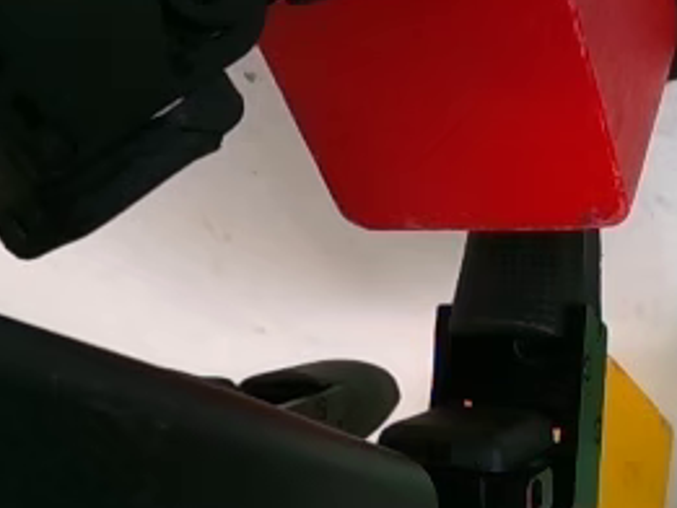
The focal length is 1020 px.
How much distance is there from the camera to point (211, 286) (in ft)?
1.062

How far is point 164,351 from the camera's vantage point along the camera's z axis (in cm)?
37.3

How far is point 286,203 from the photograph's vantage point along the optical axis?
273 mm

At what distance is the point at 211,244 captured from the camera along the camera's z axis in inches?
11.89

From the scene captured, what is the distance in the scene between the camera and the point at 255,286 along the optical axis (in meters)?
0.315

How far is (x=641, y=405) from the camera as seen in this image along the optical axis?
28.6cm
